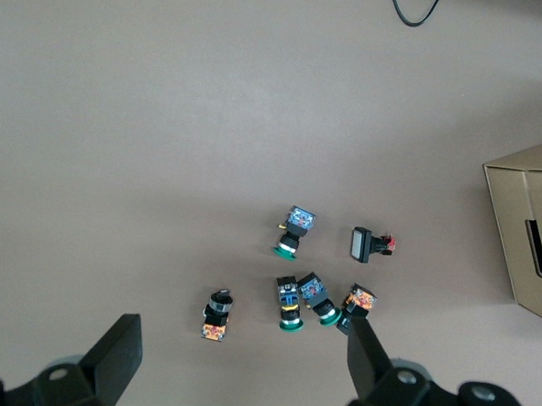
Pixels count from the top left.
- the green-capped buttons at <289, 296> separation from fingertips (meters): 0.386
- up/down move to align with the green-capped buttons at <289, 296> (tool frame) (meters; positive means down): 0.135
